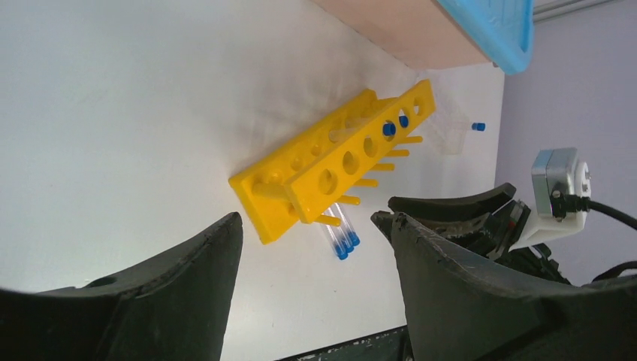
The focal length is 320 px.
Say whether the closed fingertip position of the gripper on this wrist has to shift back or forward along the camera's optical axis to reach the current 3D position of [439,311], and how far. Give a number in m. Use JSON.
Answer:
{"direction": "back", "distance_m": 0.059}

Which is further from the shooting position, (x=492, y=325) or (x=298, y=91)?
(x=298, y=91)

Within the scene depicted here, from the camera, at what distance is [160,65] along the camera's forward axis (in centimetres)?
25.7

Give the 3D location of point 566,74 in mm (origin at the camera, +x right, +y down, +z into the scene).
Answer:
(573, -249, 744)

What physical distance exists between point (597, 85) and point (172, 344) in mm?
930

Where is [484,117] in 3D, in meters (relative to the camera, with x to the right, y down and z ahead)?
(0.366, -0.143, 0.713)

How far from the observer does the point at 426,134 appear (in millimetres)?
541

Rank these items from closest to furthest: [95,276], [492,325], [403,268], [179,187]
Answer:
[492,325] < [403,268] < [95,276] < [179,187]

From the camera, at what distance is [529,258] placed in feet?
0.855

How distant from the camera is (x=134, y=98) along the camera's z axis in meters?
0.246

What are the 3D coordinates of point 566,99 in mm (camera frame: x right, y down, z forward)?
(569, -190, 737)

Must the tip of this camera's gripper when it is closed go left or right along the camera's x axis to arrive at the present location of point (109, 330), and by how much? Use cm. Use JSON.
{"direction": "left", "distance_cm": 3.5}

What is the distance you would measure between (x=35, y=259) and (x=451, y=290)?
10.16 inches

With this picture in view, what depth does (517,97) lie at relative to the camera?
812 mm

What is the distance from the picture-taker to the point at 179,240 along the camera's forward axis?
27.5cm

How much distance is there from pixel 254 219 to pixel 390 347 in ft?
1.098

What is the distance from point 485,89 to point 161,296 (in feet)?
2.571

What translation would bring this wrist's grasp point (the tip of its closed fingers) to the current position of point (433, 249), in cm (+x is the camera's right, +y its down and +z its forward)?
(3.6, 0.3, -5.2)

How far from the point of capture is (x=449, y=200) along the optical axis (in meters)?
0.318

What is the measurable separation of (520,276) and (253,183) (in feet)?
0.842

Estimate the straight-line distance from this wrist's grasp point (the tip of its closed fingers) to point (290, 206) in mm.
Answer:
189

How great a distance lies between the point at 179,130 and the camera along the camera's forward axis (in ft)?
0.885

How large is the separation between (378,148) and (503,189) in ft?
0.379

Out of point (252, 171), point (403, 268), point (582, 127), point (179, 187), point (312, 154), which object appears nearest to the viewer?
point (403, 268)

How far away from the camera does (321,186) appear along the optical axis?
0.875 ft

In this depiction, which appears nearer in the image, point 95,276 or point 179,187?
point 95,276
